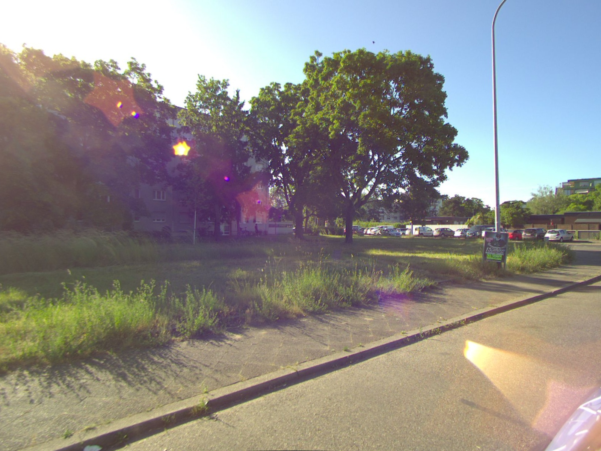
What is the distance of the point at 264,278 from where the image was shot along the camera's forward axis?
8.65 m

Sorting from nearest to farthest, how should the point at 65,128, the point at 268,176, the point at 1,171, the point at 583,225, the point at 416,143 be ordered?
1. the point at 1,171
2. the point at 65,128
3. the point at 416,143
4. the point at 268,176
5. the point at 583,225

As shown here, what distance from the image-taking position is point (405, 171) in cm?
2294

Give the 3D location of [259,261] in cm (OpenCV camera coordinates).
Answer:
(-146, 120, 1313)

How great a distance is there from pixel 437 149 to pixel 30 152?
1016 inches

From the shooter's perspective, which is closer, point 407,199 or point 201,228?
point 407,199

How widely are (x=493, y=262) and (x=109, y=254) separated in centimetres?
1213

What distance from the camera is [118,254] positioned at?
39.9 feet

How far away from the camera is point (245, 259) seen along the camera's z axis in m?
13.4

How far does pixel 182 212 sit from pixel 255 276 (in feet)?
140

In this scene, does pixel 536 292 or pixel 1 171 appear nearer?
pixel 536 292

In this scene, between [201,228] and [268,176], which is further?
[201,228]

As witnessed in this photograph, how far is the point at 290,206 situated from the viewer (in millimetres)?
34594

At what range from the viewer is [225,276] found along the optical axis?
8.91 metres

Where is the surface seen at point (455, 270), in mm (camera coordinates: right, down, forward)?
(4508, 1254, 10968)

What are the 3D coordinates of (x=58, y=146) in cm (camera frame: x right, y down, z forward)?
(-1483, -469, 2249)

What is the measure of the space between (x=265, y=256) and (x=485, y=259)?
781 cm

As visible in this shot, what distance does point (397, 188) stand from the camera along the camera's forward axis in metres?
28.3

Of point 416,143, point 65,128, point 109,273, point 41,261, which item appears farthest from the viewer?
point 416,143

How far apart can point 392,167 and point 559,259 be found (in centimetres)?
1310

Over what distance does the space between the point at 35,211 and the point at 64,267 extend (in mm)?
13425

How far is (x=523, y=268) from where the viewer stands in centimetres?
1244

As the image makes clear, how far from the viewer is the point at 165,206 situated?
47.0 m
